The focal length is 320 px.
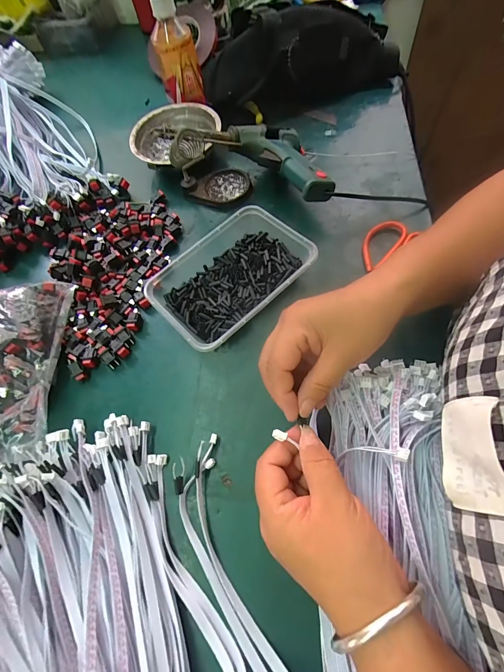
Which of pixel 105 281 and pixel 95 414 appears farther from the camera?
pixel 105 281

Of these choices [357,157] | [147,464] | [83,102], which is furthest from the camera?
[83,102]

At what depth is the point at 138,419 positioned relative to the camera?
0.311 meters

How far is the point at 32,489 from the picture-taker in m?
0.262

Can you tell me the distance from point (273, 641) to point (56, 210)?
502mm

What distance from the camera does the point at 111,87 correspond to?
22.59 inches

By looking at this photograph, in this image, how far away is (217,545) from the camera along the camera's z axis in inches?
10.29

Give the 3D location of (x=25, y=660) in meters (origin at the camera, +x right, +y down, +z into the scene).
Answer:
(-0.159, 0.228, 0.223)

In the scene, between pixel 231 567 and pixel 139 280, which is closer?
pixel 231 567

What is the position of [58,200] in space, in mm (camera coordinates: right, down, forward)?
(-255, -179, 420)

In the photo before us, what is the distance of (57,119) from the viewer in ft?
1.634

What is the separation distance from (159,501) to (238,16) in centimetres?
68.7

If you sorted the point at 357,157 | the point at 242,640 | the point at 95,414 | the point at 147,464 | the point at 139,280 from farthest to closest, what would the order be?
the point at 357,157
the point at 139,280
the point at 95,414
the point at 147,464
the point at 242,640

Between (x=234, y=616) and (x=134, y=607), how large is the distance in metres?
0.075

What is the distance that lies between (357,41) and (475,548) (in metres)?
0.557

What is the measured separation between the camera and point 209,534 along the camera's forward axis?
26.5 cm

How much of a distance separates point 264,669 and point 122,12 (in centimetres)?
98.9

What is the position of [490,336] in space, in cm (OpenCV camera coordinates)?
(13.5, 0.0, 18.0)

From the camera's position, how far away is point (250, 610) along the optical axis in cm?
24.0

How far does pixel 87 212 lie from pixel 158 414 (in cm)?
30.0

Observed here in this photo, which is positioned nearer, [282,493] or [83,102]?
[282,493]

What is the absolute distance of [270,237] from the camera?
36.7cm

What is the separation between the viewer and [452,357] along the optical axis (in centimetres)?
20.4
